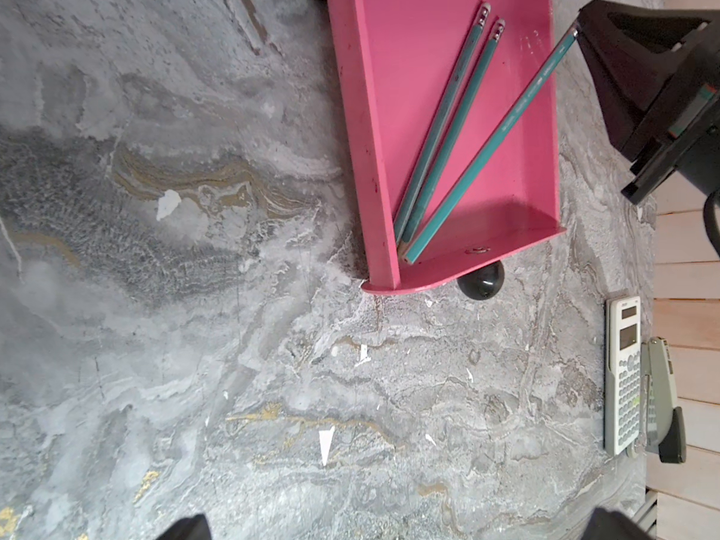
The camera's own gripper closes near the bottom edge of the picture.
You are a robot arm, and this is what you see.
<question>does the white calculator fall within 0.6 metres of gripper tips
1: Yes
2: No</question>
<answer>1</answer>
